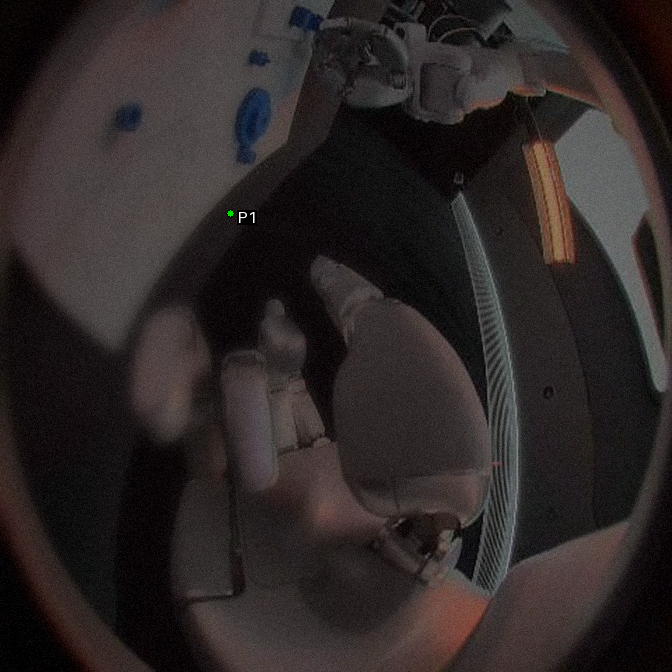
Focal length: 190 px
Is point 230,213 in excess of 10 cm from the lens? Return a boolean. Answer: true
